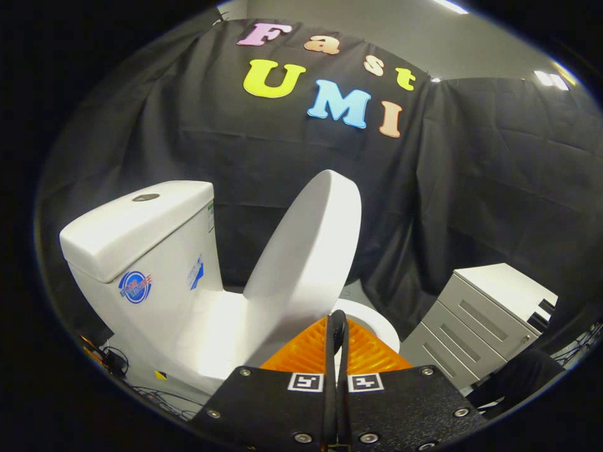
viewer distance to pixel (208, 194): 15.0in
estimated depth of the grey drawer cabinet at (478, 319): 12.9in
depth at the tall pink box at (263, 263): not in frame
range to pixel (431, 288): 37.9in
